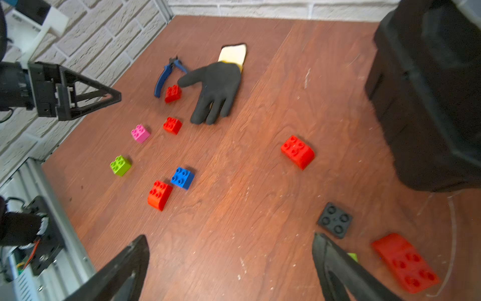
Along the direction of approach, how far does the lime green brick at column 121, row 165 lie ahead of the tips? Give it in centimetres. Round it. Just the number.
27
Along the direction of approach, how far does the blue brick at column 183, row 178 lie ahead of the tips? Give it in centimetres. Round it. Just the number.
20
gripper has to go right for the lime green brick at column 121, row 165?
no
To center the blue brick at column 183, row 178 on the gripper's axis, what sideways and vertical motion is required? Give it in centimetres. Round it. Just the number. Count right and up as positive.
(-10, -10)
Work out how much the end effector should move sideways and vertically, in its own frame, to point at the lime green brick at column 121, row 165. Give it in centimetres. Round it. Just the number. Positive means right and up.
(-26, -12)
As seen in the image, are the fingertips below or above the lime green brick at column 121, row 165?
below
